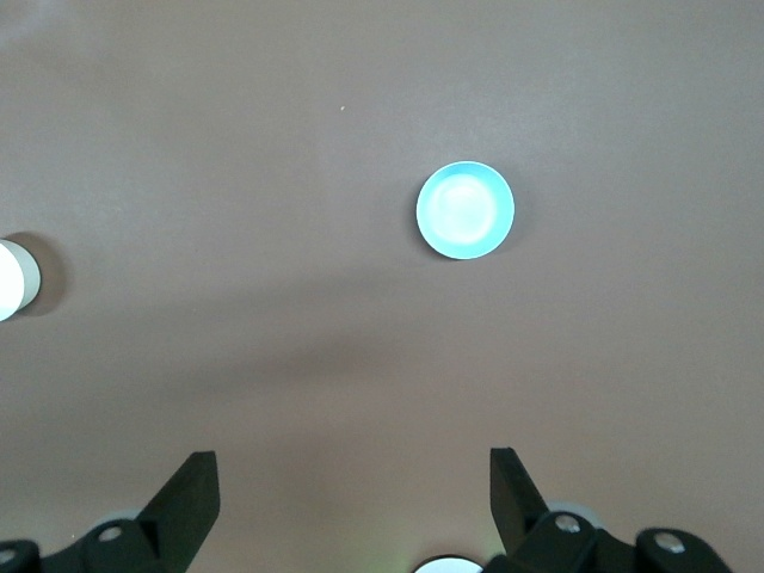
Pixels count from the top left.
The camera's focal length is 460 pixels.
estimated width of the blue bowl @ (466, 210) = 125 mm
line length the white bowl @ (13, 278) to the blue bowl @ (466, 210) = 605 mm
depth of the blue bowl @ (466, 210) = 609 mm
